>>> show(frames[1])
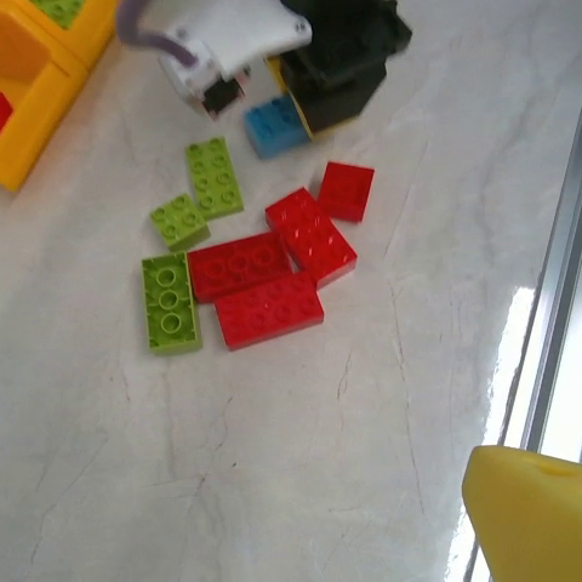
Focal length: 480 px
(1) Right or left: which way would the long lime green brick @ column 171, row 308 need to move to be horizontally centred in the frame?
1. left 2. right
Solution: 2
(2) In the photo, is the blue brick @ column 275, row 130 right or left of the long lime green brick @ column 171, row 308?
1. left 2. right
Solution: 2
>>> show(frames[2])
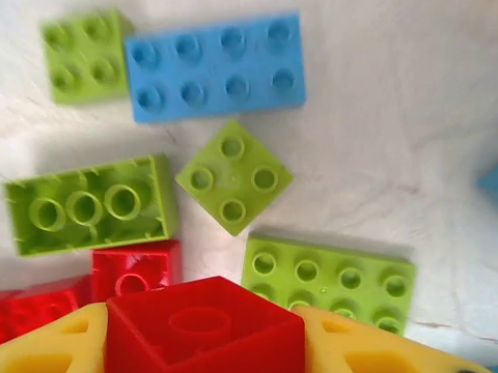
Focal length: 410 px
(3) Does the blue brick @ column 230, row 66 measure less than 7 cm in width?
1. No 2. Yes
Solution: 2
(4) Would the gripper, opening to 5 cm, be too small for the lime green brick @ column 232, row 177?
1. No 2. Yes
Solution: 1
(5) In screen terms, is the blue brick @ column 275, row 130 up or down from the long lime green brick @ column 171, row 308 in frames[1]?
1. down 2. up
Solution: 2
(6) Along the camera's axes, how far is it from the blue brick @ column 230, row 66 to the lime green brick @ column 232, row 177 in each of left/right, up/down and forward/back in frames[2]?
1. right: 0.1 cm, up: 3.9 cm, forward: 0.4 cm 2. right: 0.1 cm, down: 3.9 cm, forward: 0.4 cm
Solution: 2
